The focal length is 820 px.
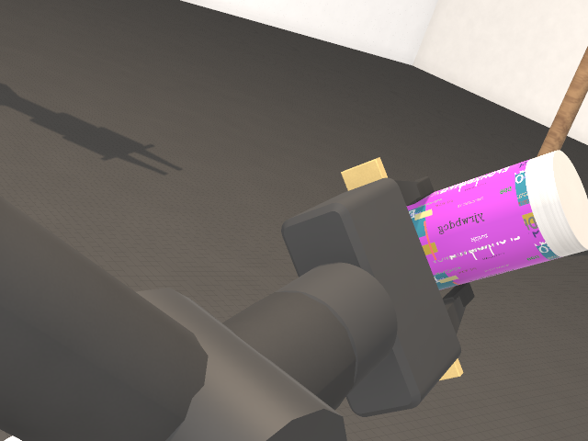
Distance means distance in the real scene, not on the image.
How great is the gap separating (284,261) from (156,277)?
0.673 ft

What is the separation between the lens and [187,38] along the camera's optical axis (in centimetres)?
239.8

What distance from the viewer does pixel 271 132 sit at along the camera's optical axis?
159.6 cm

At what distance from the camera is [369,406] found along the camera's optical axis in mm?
373

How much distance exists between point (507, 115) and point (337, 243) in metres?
3.419

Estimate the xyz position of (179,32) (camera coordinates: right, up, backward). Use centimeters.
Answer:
(-34.0, 55.9, -244.5)

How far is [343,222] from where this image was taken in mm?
357

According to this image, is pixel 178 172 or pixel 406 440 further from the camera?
pixel 178 172

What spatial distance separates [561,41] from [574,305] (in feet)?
9.211

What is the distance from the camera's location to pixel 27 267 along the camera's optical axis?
0.206 m

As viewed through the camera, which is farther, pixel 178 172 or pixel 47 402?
pixel 178 172

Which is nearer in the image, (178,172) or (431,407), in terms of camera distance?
(431,407)

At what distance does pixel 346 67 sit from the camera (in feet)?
10.335

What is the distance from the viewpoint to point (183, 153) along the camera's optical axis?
4.071ft

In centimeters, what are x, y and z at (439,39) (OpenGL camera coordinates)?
(75.1, 93.1, -423.5)

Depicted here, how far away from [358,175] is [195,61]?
5.624ft

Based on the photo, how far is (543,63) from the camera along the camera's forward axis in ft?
12.464
